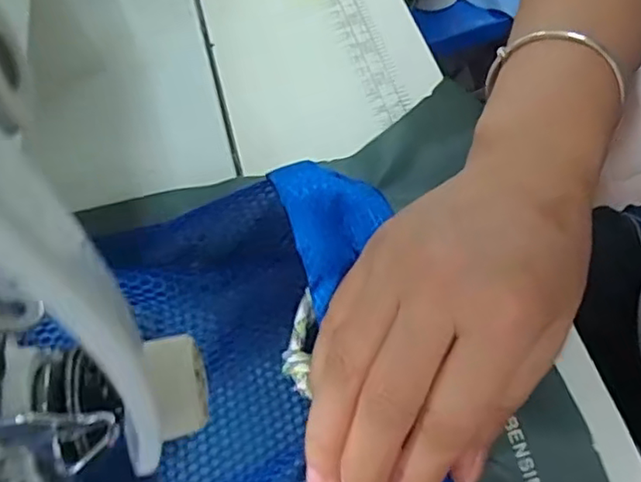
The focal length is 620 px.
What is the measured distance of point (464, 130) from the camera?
0.292 m

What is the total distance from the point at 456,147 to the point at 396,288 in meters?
0.108

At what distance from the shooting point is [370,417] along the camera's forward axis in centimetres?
20.8

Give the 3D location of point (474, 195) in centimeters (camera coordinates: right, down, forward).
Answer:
(5.6, -1.6, 22.2)

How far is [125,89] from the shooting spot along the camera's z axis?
1.174 feet

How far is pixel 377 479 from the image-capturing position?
0.212 meters

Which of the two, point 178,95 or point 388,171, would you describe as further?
point 178,95

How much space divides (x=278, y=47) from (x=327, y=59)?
2.8 centimetres

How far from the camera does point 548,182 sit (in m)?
0.228

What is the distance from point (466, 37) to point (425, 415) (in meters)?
0.569

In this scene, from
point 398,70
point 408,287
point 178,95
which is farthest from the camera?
point 178,95

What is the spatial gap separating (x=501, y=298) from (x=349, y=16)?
0.233 m

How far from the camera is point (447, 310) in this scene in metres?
0.199

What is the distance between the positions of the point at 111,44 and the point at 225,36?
62 mm

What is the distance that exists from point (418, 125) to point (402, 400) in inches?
5.83

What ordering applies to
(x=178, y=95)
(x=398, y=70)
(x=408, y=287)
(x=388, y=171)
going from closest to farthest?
1. (x=408, y=287)
2. (x=388, y=171)
3. (x=398, y=70)
4. (x=178, y=95)

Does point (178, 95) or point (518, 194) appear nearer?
point (518, 194)

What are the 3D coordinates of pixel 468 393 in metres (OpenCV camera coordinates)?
(0.047, 0.047, 0.198)

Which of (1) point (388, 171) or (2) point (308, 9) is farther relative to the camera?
(2) point (308, 9)

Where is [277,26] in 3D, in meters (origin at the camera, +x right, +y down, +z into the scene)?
(-0.025, -0.125, 0.357)

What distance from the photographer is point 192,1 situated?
0.377 m

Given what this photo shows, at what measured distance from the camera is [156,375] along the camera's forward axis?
0.446 feet

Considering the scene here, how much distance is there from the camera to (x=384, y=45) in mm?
352
